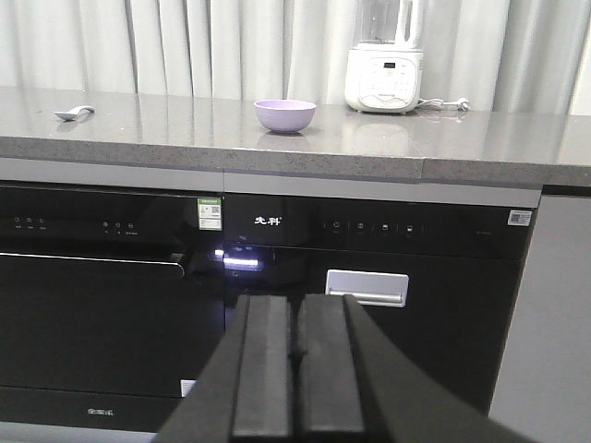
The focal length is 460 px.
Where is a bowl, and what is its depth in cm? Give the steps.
Position in the image: (284, 115)
Edges: (257, 116), (313, 116)
Apparent size = 313 − 257 = 56 px
Real size ≈ 11.7 cm
Distance = focal length × real size / apparent size = 460 × 11.7 / 56 = 96.1 cm
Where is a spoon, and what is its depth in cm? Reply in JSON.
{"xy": [72, 113], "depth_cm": 98.8}
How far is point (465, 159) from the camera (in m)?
0.818
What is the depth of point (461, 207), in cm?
85.9
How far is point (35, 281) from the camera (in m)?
0.946
